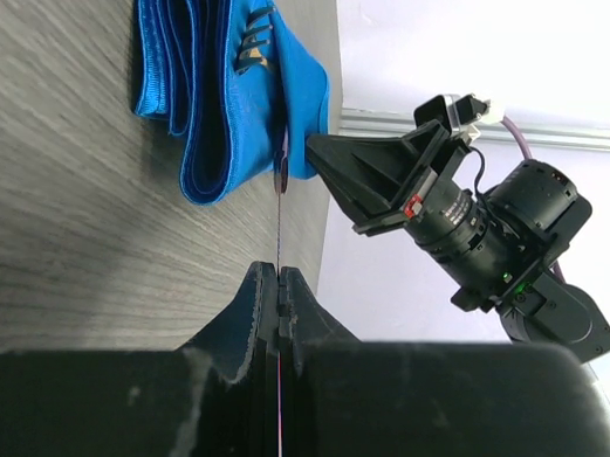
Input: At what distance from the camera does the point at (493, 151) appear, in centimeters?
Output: 81.4cm
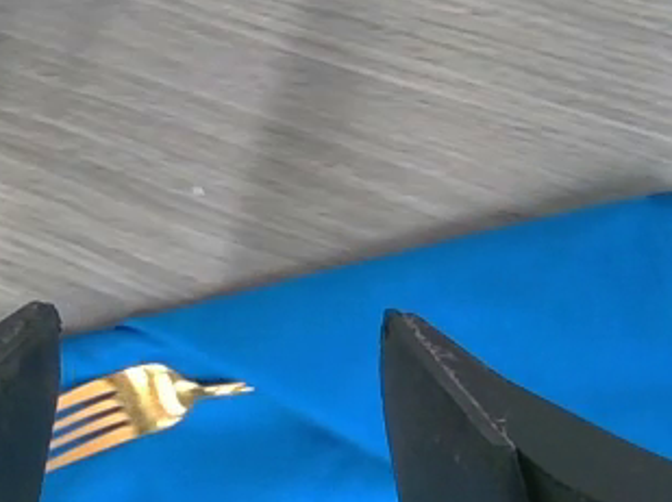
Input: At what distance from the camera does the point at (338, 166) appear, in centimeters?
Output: 27.4cm
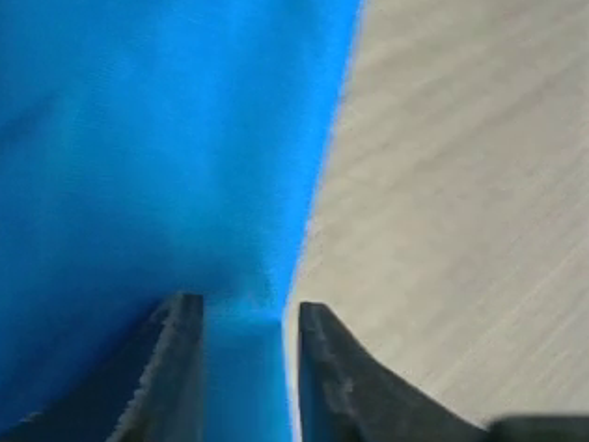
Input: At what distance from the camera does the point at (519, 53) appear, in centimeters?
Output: 23.7cm
